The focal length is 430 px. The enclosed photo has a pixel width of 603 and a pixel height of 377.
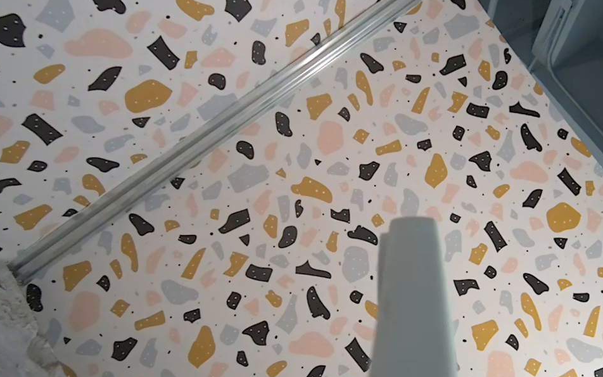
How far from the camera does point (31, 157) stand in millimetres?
719

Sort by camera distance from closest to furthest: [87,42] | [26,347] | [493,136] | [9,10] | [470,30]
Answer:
[9,10] → [87,42] → [26,347] → [493,136] → [470,30]

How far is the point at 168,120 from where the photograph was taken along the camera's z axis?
793 mm

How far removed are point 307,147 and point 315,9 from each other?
217mm

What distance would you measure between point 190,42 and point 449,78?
0.450 metres

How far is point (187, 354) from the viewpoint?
0.756 metres

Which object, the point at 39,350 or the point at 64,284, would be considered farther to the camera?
the point at 64,284

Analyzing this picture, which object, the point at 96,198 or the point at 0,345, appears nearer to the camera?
the point at 0,345

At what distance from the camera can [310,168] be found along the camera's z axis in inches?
32.29

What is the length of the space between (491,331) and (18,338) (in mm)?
711

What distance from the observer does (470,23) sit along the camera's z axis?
0.836 metres

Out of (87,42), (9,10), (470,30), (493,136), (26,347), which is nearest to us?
(9,10)

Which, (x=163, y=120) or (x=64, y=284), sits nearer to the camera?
(x=163, y=120)

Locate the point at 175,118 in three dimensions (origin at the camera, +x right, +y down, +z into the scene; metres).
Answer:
(-0.191, -0.101, 0.798)

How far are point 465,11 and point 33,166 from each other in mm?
764

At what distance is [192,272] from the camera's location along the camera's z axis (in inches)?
31.54

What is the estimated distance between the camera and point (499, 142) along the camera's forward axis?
0.773m

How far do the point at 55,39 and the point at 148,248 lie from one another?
1.107 feet

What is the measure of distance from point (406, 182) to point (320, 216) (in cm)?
17.1

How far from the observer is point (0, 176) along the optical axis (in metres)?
0.718

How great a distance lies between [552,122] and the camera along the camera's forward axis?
76.8cm

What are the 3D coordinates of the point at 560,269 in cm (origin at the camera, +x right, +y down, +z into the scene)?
(47.0, 13.5, 68.1)

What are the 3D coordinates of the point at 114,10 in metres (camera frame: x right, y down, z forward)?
(-0.211, -0.195, 0.624)
